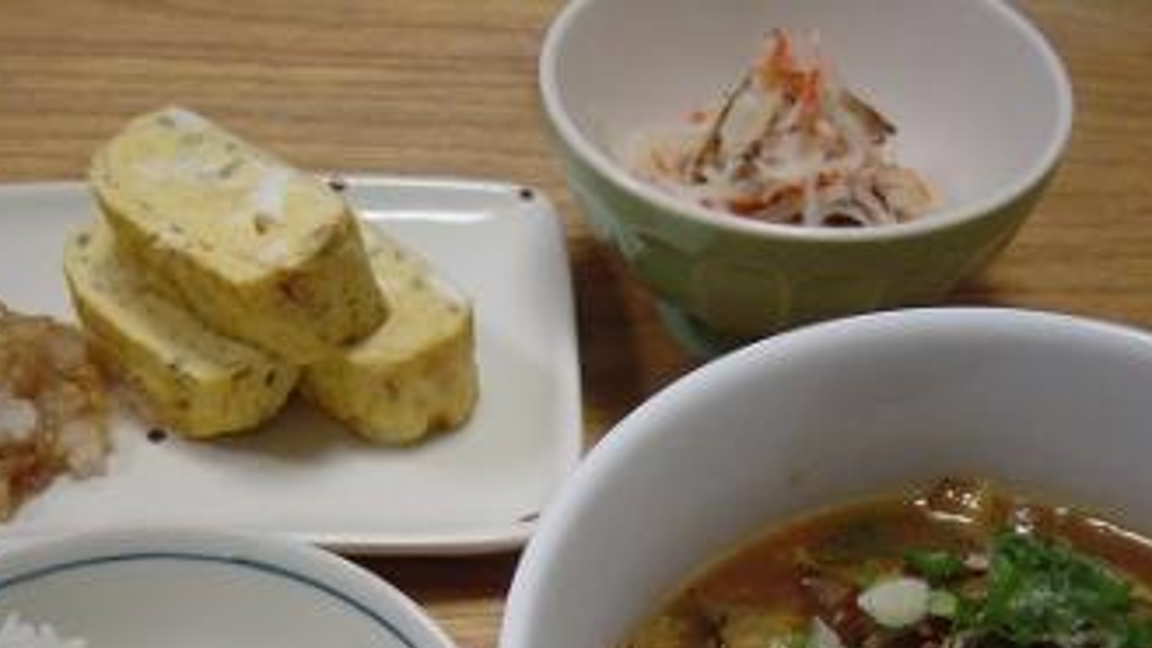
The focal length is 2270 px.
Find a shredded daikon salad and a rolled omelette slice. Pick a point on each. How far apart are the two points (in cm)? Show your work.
Shredded daikon salad: at (786, 148), depth ~ 49.7 cm
Rolled omelette slice: at (239, 236), depth ~ 46.7 cm
Offset in the image plane ~ 11.8 cm
Depth offset = 49.7 - 46.7 = 3.0 cm
Distance = sqrt(offset in the image plane**2 + depth offset**2) = sqrt(11.8**2 + 3.0**2) = 12.2 cm
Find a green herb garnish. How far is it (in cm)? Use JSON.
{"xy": [1059, 628], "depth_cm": 34.4}
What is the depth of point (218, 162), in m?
0.484
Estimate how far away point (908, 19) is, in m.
0.518
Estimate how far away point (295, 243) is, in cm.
45.9
